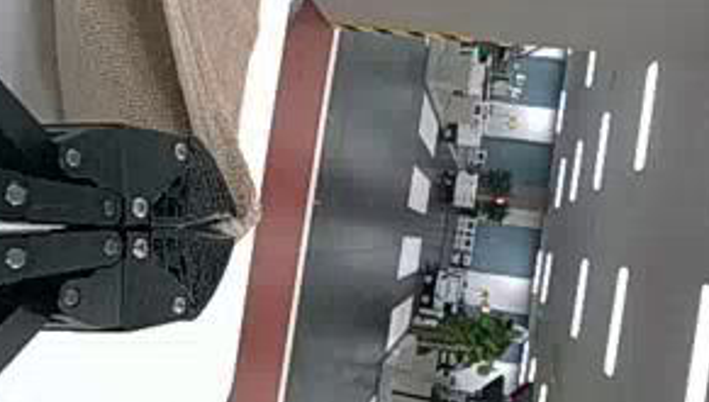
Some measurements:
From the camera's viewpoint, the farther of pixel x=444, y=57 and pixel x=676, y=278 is pixel x=444, y=57.
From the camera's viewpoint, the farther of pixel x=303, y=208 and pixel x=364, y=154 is pixel x=364, y=154.
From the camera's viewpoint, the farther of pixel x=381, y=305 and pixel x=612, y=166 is pixel x=612, y=166.
